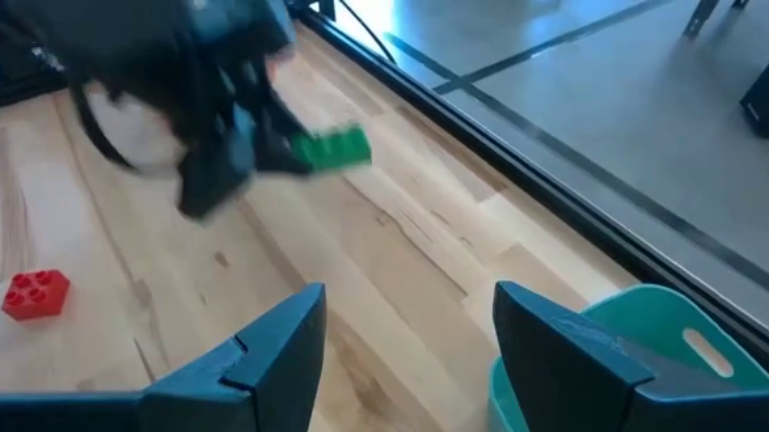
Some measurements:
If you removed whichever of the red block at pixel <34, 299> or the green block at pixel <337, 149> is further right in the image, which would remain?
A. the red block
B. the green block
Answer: A. the red block
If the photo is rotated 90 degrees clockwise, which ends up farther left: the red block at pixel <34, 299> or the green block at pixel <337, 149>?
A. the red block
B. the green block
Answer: A. the red block
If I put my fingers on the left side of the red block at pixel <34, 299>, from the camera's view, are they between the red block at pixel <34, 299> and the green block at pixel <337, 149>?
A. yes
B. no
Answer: B. no
